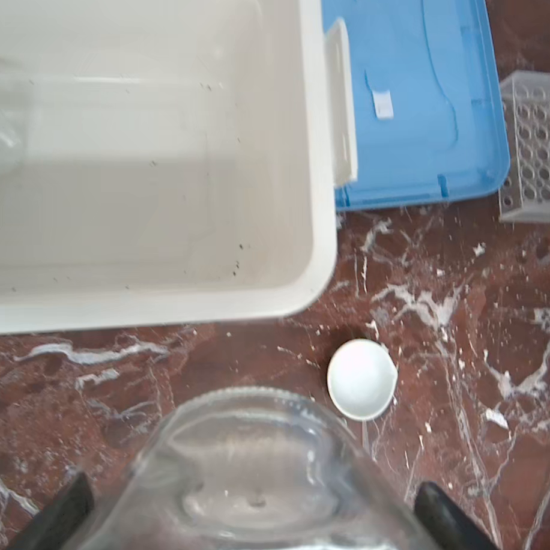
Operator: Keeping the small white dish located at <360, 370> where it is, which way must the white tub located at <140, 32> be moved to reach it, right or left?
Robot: right
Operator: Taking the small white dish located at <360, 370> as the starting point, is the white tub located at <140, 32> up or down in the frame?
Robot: up
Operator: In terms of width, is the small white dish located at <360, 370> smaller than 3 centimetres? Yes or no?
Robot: no
